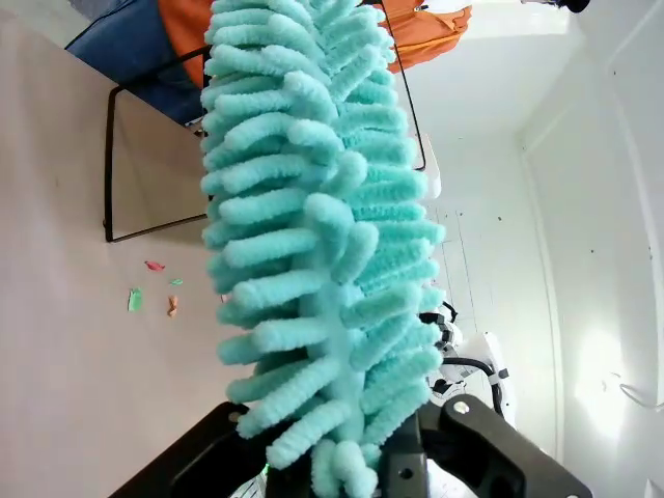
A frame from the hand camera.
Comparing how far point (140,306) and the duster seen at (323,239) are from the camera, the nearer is the duster seen at (323,239).
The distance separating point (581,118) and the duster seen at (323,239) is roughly 2907 millimetres.
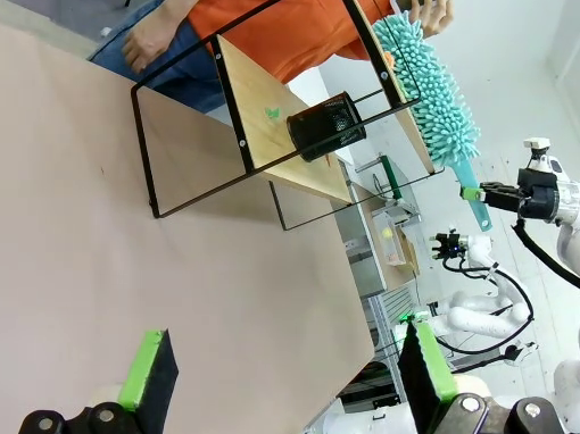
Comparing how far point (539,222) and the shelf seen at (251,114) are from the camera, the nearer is the shelf seen at (251,114).
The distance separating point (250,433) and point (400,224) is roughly 2166 millimetres.
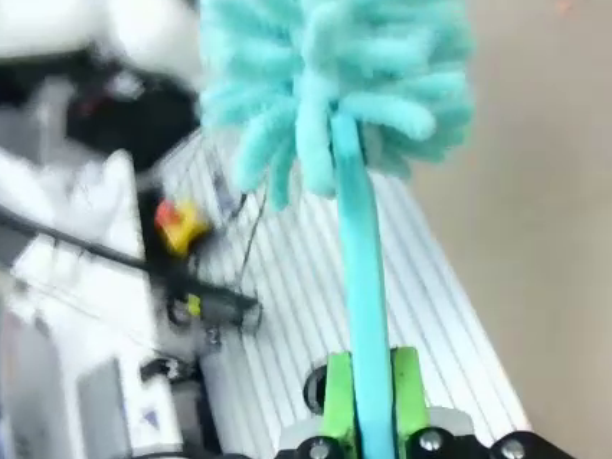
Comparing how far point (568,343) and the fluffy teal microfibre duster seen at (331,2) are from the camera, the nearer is the fluffy teal microfibre duster seen at (331,2).
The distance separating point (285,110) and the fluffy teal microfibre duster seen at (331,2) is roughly 30 millimetres.
